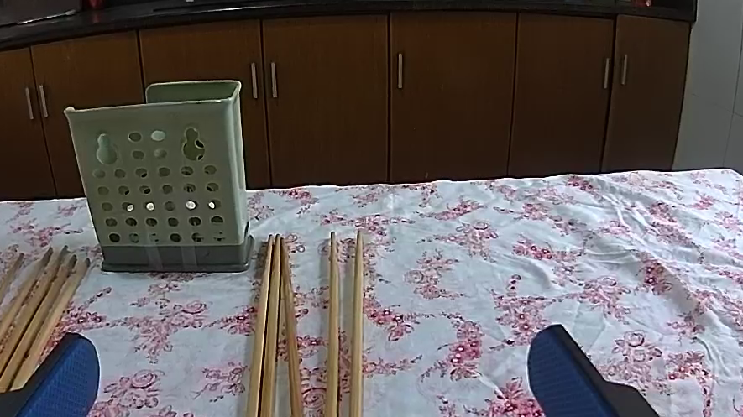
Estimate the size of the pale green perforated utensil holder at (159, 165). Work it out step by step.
True size ~ 15.3 cm
Edge pixels: (151, 84), (165, 271)
Apparent size = sqrt((165 - 151)**2 + (271 - 84)**2) = 188 px
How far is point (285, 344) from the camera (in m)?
0.324
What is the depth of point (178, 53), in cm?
146.9
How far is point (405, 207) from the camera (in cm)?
50.2
